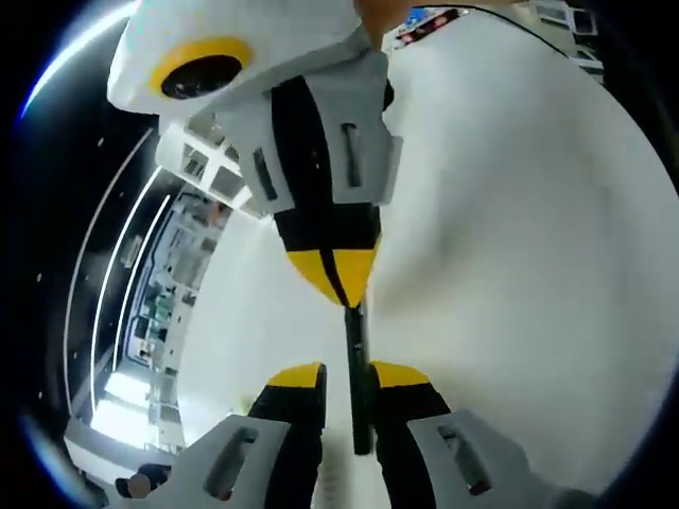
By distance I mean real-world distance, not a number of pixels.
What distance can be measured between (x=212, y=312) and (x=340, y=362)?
0.462 metres

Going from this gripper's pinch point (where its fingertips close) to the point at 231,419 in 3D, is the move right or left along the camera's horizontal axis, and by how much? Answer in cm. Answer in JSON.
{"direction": "left", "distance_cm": 3.3}

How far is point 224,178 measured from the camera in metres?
0.294

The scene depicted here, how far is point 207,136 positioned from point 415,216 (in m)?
0.262

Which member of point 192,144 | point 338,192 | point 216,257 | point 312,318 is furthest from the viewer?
point 216,257

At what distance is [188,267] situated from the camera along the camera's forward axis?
6.477ft

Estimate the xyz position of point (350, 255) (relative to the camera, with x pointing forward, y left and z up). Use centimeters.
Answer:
(10.8, -0.3, 0.1)

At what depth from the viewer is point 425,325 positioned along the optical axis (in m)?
0.117

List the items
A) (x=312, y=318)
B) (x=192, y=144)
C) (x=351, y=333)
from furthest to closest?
(x=192, y=144) > (x=312, y=318) > (x=351, y=333)

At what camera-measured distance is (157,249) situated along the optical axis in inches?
149.76

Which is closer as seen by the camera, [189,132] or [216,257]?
[189,132]

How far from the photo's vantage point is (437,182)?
0.503 ft

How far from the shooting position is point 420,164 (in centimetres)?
17.5

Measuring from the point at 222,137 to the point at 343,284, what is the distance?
25.1cm

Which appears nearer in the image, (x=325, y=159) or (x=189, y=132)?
(x=325, y=159)

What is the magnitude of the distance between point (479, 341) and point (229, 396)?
32.0 cm

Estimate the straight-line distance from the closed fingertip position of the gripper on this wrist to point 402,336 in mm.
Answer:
37

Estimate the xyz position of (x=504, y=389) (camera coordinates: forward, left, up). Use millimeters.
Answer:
(70, -74, -61)

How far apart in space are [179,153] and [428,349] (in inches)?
15.12

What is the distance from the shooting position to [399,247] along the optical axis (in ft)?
0.513

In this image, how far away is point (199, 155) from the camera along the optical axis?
25.6cm

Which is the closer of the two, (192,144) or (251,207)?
(192,144)

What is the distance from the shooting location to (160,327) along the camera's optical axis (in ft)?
11.662

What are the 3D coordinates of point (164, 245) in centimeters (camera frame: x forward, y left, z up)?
(392.7, 407.1, 28.5)

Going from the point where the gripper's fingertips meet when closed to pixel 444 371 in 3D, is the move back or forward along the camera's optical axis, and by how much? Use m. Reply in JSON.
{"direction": "back", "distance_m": 0.027}

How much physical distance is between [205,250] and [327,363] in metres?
2.501

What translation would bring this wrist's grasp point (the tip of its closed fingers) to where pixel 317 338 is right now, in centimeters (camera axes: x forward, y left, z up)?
(5.0, 1.9, -1.5)
